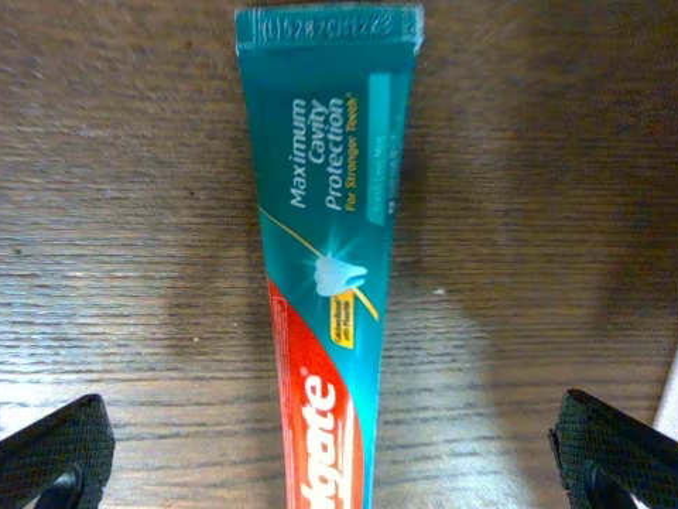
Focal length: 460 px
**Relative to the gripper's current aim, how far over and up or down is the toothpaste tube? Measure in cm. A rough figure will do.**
That's 0 centimeters left and 7 centimeters up.

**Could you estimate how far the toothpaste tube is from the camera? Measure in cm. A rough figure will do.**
8 centimeters from the camera.

